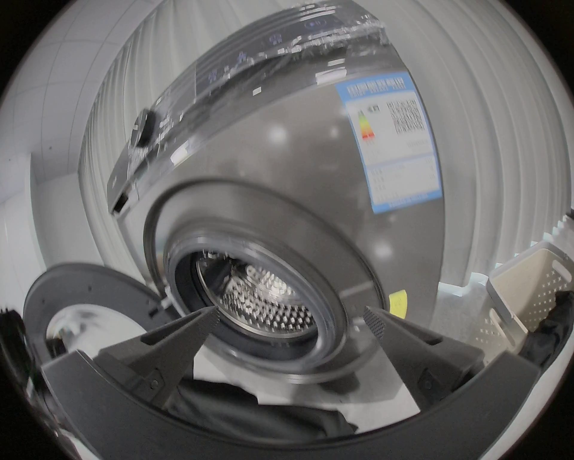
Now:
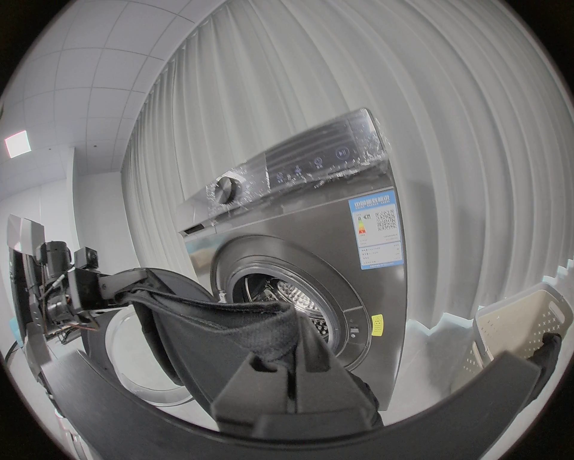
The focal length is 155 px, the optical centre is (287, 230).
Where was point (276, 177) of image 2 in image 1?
[207, 78]
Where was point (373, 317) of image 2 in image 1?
[391, 297]
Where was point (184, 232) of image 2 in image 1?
[115, 212]
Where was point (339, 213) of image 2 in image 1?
[322, 107]
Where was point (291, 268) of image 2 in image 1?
[245, 233]
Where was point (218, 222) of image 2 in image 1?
[139, 180]
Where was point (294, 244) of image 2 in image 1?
[244, 185]
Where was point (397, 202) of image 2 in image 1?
[417, 91]
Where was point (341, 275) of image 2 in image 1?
[335, 230]
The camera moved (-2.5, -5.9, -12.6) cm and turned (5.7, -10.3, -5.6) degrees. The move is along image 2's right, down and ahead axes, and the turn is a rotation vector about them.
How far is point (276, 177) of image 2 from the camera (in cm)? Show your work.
Same point in image 1: (207, 78)
Lens distortion: too large to triangulate
Estimated depth ≈ 26.0 cm
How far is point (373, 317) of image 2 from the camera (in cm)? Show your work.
Same point in image 1: (391, 297)
Lens distortion: too large to triangulate
Estimated depth ≈ 24.0 cm
